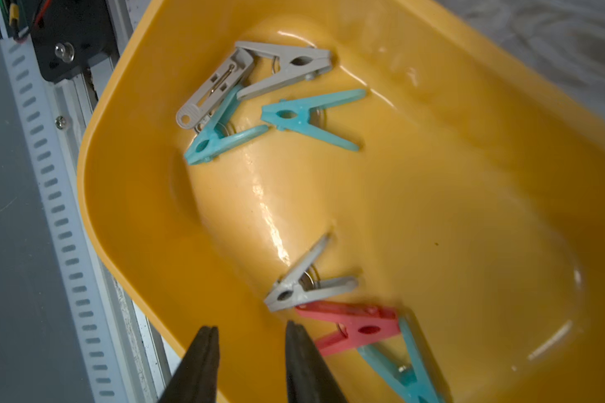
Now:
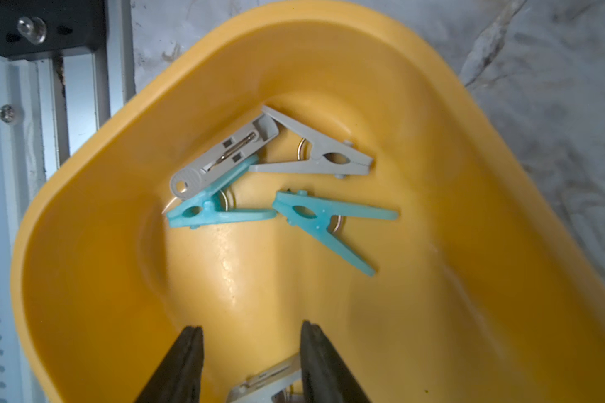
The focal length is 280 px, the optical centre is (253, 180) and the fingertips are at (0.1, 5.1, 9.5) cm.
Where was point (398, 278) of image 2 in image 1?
[383, 144]
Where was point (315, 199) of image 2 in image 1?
[292, 100]
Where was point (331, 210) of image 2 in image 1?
[308, 105]
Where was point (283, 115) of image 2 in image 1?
[251, 43]
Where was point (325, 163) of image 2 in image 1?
[293, 68]
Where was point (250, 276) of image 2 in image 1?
[260, 188]
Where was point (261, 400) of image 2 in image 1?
[291, 284]
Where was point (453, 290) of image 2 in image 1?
[434, 139]
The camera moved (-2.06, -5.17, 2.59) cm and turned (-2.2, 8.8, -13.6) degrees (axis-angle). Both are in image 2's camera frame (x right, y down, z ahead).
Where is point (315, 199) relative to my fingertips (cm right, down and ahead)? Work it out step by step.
In image 1: (292, 100)
Lens distortion: small
With the camera's turn undone = (292, 100) rotated by (2.2, -8.8, 13.6) degrees = (268, 96)
Disparity in y = 96 - 199 = -103 px
Pixels from centre = 96 - 180 = -84 px
Depth = (focal length × move down - pixels from centre × move ahead) / disparity = (280 × (-5.17) - (-84) × 2.59) / (-103) = (-1447.6 - (-217.56)) / (-103) = -1230.04 / (-103) = 11.9 cm
Right of the camera = (x - centre x) × depth / focal length = (315 - 253) × 11.9 / 280 = 2.6 cm
Down from the camera = (y - centre y) × depth / focal length = (199 - 180) × 11.9 / 280 = 0.8 cm
Offset = (right, down, depth) - fingertips = (2.6, 0.8, 11.9) - (0.1, 5.1, 9.5) = (2.5, -4.3, 2.4) cm
Would closing now pinch that exact spot? no
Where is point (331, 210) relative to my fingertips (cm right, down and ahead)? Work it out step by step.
In image 1: (308, 105)
Lens distortion: small
With the camera's turn undone = (308, 105) rotated by (2.2, -8.8, 13.6) degrees = (282, 105)
Disparity in y = 105 - 210 = -105 px
Pixels from centre = 105 - 180 = -75 px
Depth = (focal length × move down - pixels from centre × move ahead) / disparity = (280 × (-5.17) - (-75) × 2.59) / (-105) = (-1447.6 - (-194.25)) / (-105) = -1253.35 / (-105) = 11.9 cm
Right of the camera = (x - centre x) × depth / focal length = (331 - 253) × 11.9 / 280 = 3.3 cm
Down from the camera = (y - centre y) × depth / focal length = (210 - 180) × 11.9 / 280 = 1.3 cm
Offset = (right, down, depth) - fingertips = (3.3, 1.3, 11.9) - (0.1, 5.1, 9.5) = (3.2, -3.8, 2.4) cm
Would closing now pinch that exact spot? no
